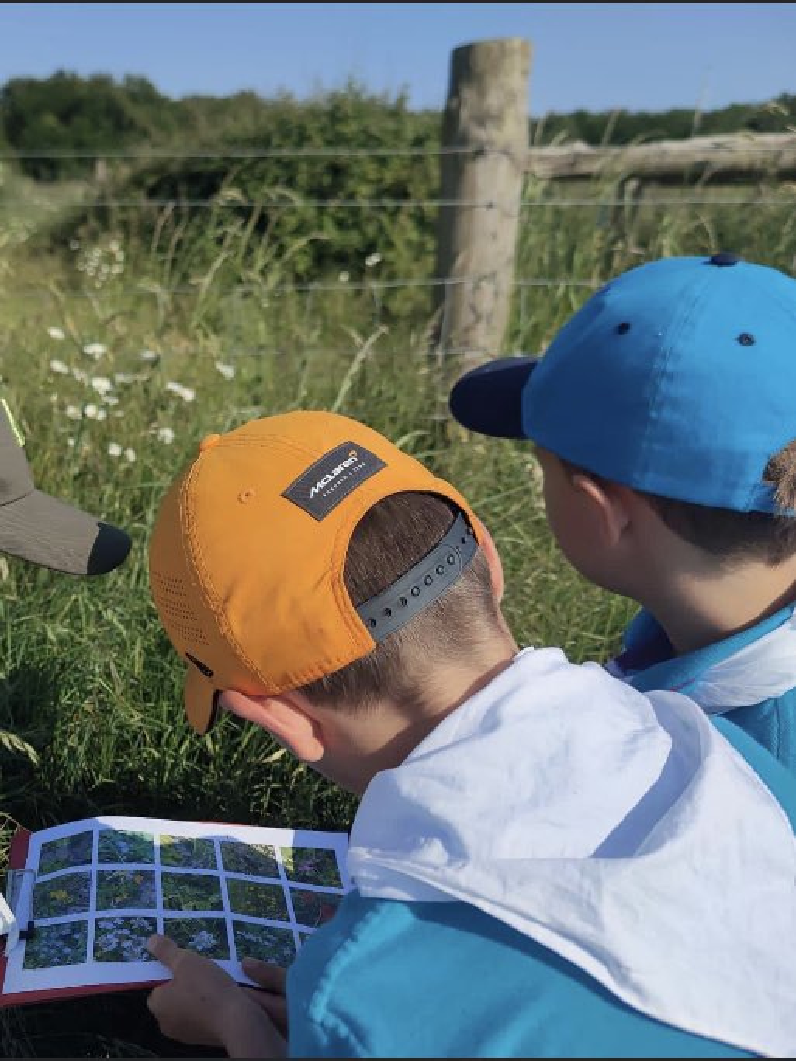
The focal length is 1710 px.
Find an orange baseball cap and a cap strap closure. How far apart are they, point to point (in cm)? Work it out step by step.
Orange baseball cap: pixel (286, 554), depth: about 99.2 cm
Cap strap closure: pixel (421, 582), depth: about 101.9 cm
Difference across the image: about 8.0 cm
Depth difference = 101.9 - 99.2 = 2.7 cm
Straight-line distance = sqrt(difference across the image^2 + depth difference^2) = sqrt(8.0^2 + 2.7^2) = 8.4 cm
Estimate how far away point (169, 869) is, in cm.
133.3
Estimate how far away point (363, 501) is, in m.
1.018
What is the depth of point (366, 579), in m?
1.007
